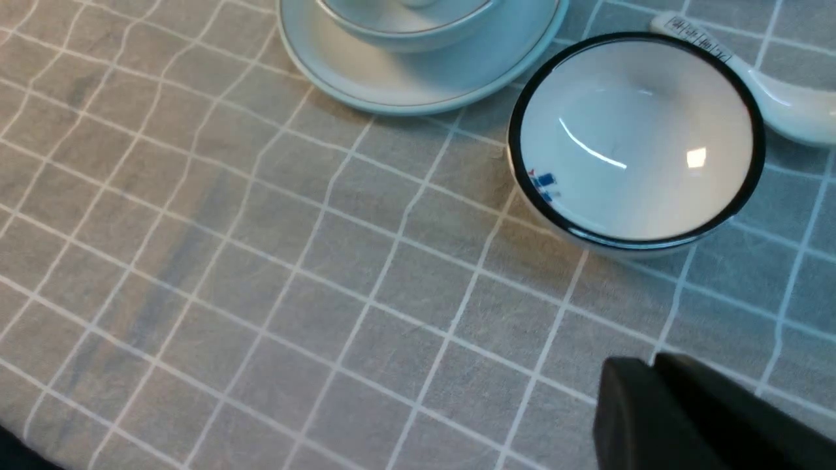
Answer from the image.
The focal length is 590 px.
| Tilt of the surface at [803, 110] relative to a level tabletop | 14 deg |
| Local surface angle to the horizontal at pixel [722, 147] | 48 deg |
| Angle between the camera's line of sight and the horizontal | 68 deg |
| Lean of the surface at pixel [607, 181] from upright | 77 deg |
